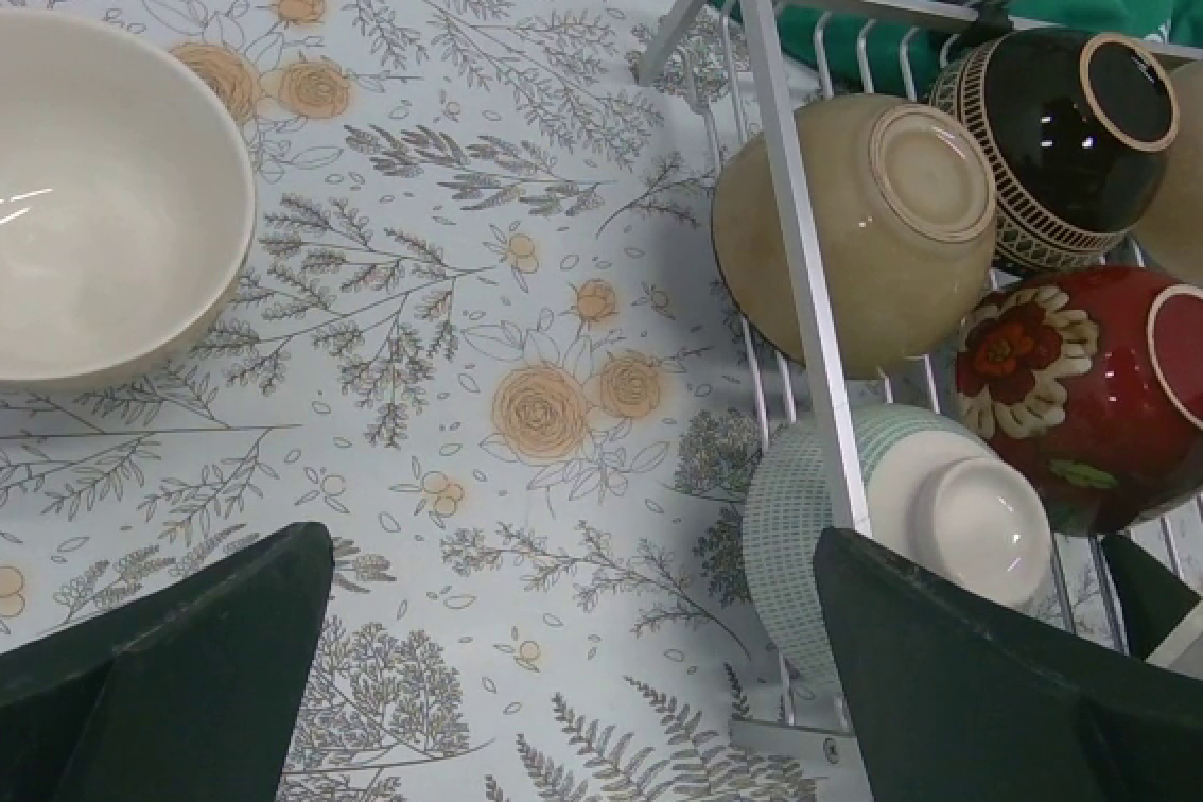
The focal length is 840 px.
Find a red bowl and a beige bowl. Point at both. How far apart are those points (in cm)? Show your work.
Red bowl: at (1093, 372), depth: about 29.8 cm
Beige bowl: at (900, 177), depth: about 28.0 cm
Difference across the image: about 10.1 cm
Depth difference = 29.8 - 28.0 = 1.8 cm
Total distance = sqrt(difference across the image^2 + depth difference^2) = sqrt(10.1^2 + 1.8^2) = 10.3 cm
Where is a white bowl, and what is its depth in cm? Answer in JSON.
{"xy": [90, 215], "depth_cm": 29.7}
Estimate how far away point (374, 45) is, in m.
0.348
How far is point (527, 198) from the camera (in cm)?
35.3
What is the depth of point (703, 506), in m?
0.345
